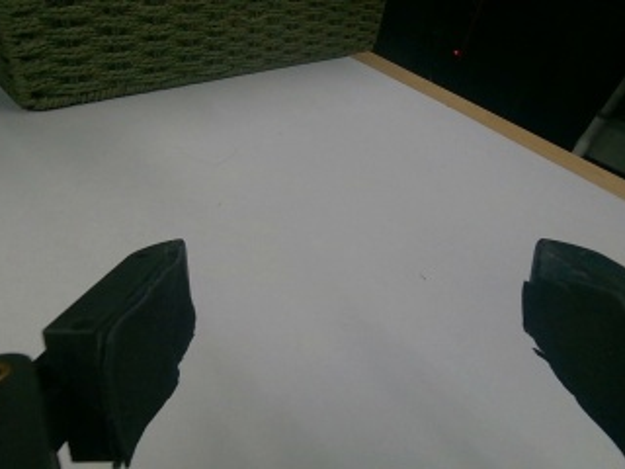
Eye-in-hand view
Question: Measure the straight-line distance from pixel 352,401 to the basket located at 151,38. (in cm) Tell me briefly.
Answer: That's roughly 28.4 cm.

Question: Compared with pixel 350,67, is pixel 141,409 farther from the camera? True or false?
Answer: false

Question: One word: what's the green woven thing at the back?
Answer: basket

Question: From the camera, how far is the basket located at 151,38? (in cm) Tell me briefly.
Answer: That's 30.8 cm.

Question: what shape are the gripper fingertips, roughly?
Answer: blocky and angular, with slanted tops

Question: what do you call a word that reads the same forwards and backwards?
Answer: a palindrome

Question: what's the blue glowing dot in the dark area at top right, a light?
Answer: looks like a light, but it's red

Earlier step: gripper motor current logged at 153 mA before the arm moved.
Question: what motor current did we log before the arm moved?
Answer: 153 mA

